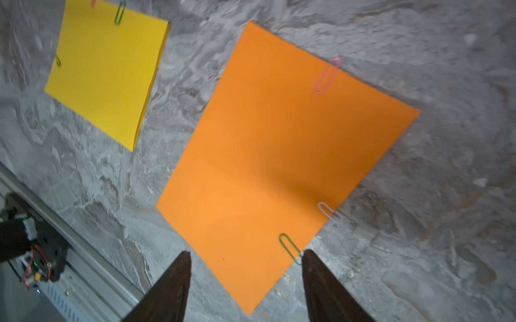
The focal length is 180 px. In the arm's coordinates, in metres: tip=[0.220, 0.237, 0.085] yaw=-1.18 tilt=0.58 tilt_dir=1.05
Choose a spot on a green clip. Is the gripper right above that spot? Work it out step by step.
Green clip: pixel (282, 235)
Going straight down, the gripper lands at: (278, 217)
Offset right in the picture ≈ 0.003 m
Offset up in the picture ≈ -0.015 m
Picture right, in the arm's axes = (cos(yaw), sin(yaw)) = (cos(-1.18), sin(-1.18)) = (0.381, -0.925)
Picture up, in the arm's axes = (-sin(yaw), cos(yaw)) = (0.925, 0.381)
Move = offset right × picture right + offset up × picture up = 0.003 × (0.381, -0.925) + (-0.015) × (0.925, 0.381) = (-0.013, -0.008) m
New position = tip + move = (0.220, 0.237) + (-0.013, -0.008) = (0.207, 0.229) m
Distance to move = √((-0.013)² + (-0.008)²) = 0.015 m
Lined up (within 0.02 m)? 0.015 < 0.02, so yes
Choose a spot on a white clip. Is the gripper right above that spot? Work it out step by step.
White clip: pixel (321, 204)
Going straight down, the gripper lands at: (278, 217)
Offset right in the picture ≈ 0.036 m
Offset up in the picture ≈ 0.014 m
Picture right, in the arm's axes = (cos(yaw), sin(yaw)) = (cos(-1.18), sin(-1.18)) = (0.381, -0.925)
Picture up, in the arm's axes = (-sin(yaw), cos(yaw)) = (0.925, 0.381)
Move = offset right × picture right + offset up × picture up = 0.036 × (0.381, -0.925) + 0.014 × (0.925, 0.381) = (0.027, -0.028) m
New position = tip + move = (0.220, 0.237) + (0.027, -0.028) = (0.247, 0.209) m
Distance to move = √(0.027² + (-0.028)²) = 0.039 m
Lined up (within 0.02 m)? 0.039 ≥ 0.02, so no
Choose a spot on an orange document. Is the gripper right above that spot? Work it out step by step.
Orange document: pixel (283, 148)
Going straight down, the gripper lands at: (278, 217)
Offset right in the picture ≈ 0.004 m
Offset up in the picture ≈ 0.058 m
Picture right, in the arm's axes = (cos(yaw), sin(yaw)) = (cos(-1.18), sin(-1.18)) = (0.381, -0.925)
Picture up, in the arm's axes = (-sin(yaw), cos(yaw)) = (0.925, 0.381)
Move = offset right × picture right + offset up × picture up = 0.004 × (0.381, -0.925) + 0.058 × (0.925, 0.381) = (0.055, 0.018) m
New position = tip + move = (0.220, 0.237) + (0.055, 0.018) = (0.275, 0.255) m
Distance to move = √(0.055² + 0.018²) = 0.058 m
Lined up (within 0.02 m)? 0.058 ≥ 0.02, so no
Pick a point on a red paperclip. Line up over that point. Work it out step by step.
Red paperclip: pixel (337, 59)
Going straight down, the gripper lands at: (278, 217)
Offset right in the picture ≈ 0.047 m
Offset up in the picture ≈ 0.124 m
Picture right, in the arm's axes = (cos(yaw), sin(yaw)) = (cos(-1.18), sin(-1.18)) = (0.381, -0.925)
Picture up, in the arm's axes = (-sin(yaw), cos(yaw)) = (0.925, 0.381)
Move = offset right × picture right + offset up × picture up = 0.047 × (0.381, -0.925) + 0.124 × (0.925, 0.381) = (0.133, 0.004) m
New position = tip + move = (0.220, 0.237) + (0.133, 0.004) = (0.353, 0.241) m
Distance to move = √(0.133² + 0.004²) = 0.133 m
Lined up already (within 0.02 m)? 0.133 ≥ 0.02, so no
